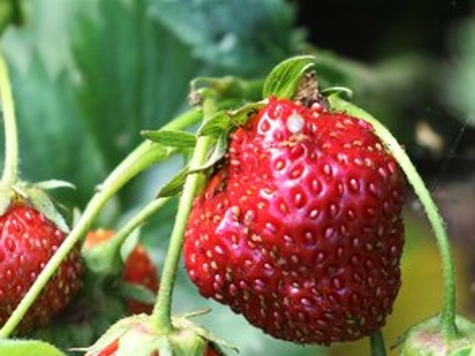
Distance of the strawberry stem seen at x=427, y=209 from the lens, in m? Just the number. 0.29
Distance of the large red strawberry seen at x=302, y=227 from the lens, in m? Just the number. 0.29
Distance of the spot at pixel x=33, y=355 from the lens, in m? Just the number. 0.30
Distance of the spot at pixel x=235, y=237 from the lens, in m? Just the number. 0.30
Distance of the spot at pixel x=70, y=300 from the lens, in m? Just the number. 0.32
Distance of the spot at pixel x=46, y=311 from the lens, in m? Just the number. 0.31
